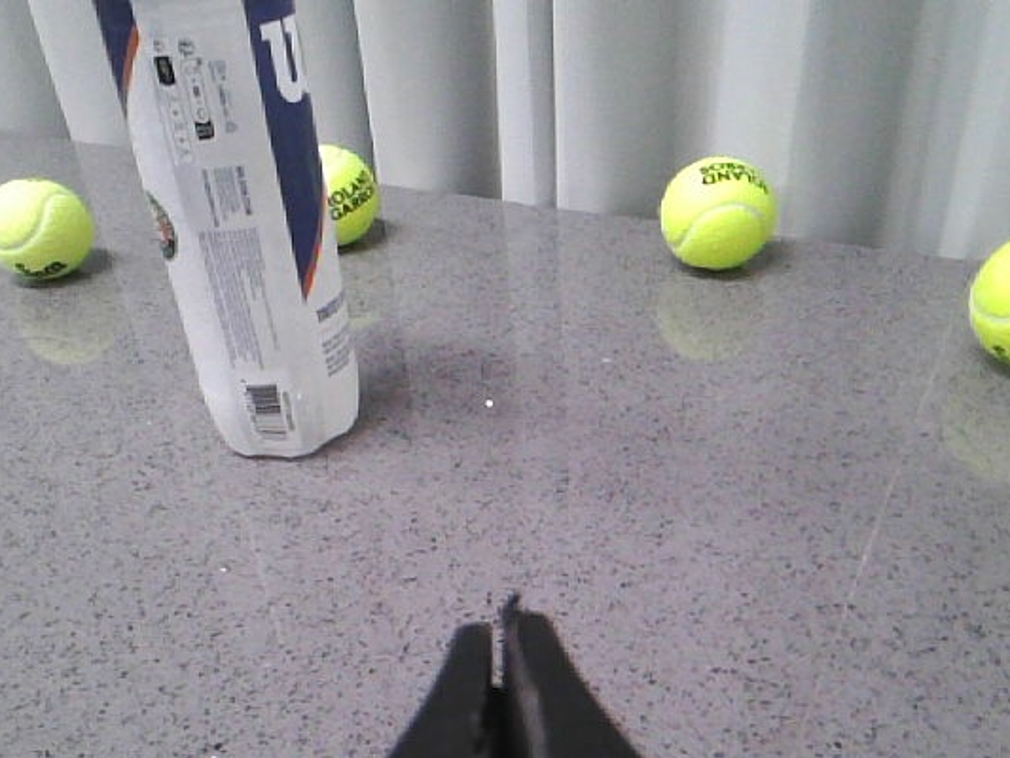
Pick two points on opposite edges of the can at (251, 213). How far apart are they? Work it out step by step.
True span: about 6.8 cm
Edge pixels: (162, 238), (326, 193)
Span in the image = sqrt((326 - 162)^2 + (238 - 193)^2) = 170 px
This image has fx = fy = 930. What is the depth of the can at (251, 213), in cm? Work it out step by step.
Distance from the camera = focal length * true span / span in the image = 930 * 6.8 / 170 = 37.2 cm
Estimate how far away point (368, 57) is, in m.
0.715
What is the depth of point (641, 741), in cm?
29.9
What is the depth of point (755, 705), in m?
0.308
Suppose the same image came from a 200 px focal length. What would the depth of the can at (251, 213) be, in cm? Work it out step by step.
Distance from the camera = focal length * true span / span in the image = 200 * 6.8 / 170 = 8.0 cm
